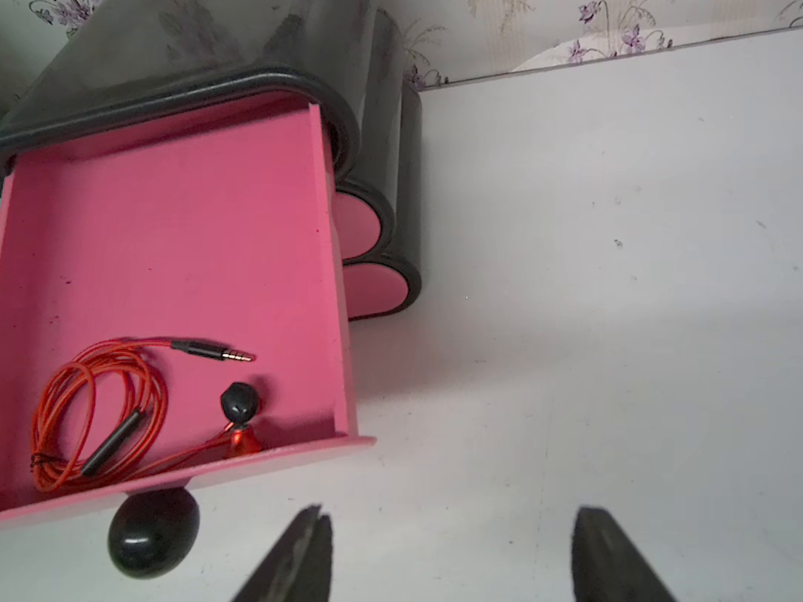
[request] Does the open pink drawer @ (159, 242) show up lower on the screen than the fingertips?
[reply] no
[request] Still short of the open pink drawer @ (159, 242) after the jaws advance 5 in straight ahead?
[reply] yes
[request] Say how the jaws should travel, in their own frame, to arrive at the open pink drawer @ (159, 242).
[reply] left: 14.9 cm, then down: 2.3 cm, then forward: 17.0 cm
